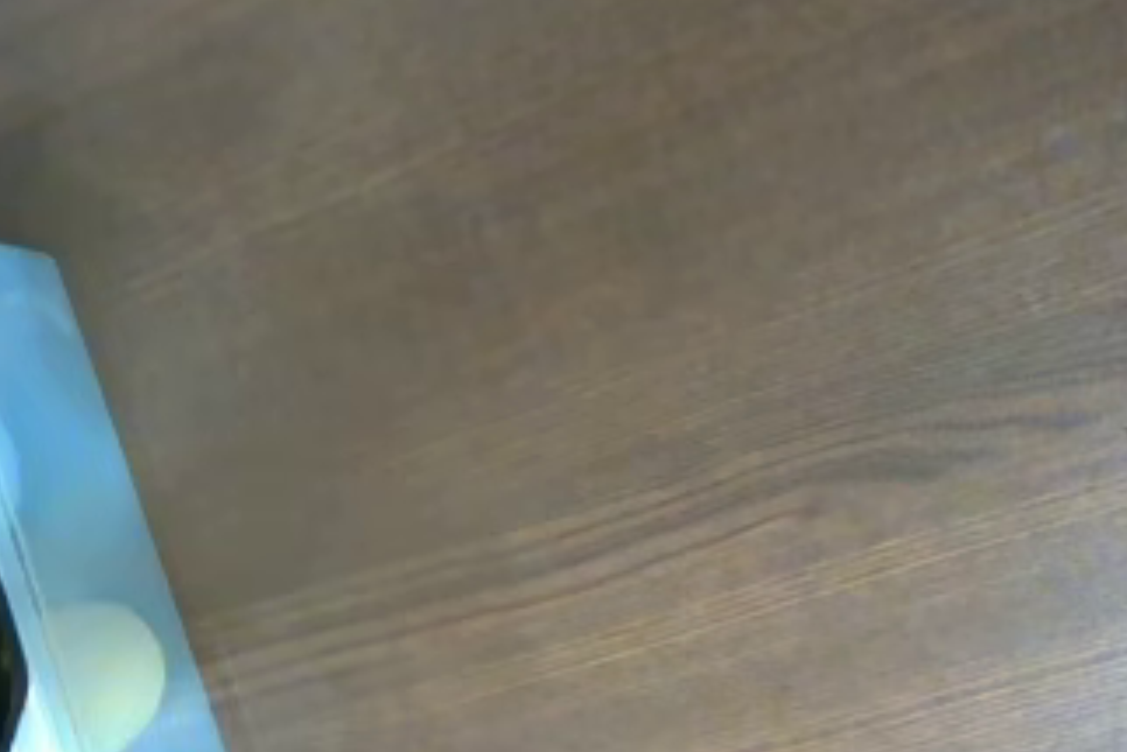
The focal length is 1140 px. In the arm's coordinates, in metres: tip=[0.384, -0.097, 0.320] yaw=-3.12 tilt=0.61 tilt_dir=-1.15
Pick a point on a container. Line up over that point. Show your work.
Container: pixel (71, 536)
Spot straight below the gripper: (801, 420)
Gap right in the picture ≈ -0.268 m
Gap up in the picture ≈ -0.048 m
Picture right, in the arm's axes = (cos(yaw), sin(yaw)) = (cos(-3.12), sin(-3.12)) = (-1.000, -0.022)
Picture up, in the arm's axes = (-sin(yaw), cos(yaw)) = (0.022, -1.000)
Move = gap right × picture right + gap up × picture up = -0.268 × (-1.000, -0.022) + (-0.048) × (0.022, -1.000) = (0.267, 0.054) m
Goal = tip + move = (0.384, -0.097) + (0.267, 0.054) = (0.651, -0.043) m
Distance to move = √(0.267² + 0.054²) = 0.272 m
Lined up before the move (within 0.02 m)? 0.272 ≥ 0.02, so no
